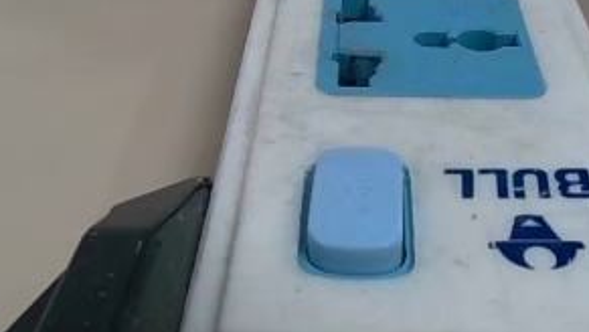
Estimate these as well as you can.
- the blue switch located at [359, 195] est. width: 0.011 metres.
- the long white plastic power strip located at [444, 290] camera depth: 0.084 metres.
